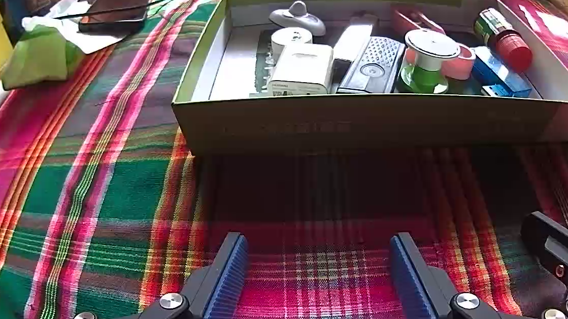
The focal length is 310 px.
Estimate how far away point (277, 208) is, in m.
0.139
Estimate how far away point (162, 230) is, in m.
0.131
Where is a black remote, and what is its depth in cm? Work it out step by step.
Location: (374, 70)
Edge pixels: (353, 62), (396, 75)
Apparent size = √((396 − 353)² + (75 − 62)²) = 45 px
Real size ≈ 2.5 cm
Depth = focal length × real size ÷ apparent size = 310 × 2.5 ÷ 45 = 17.2 cm
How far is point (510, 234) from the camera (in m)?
0.127
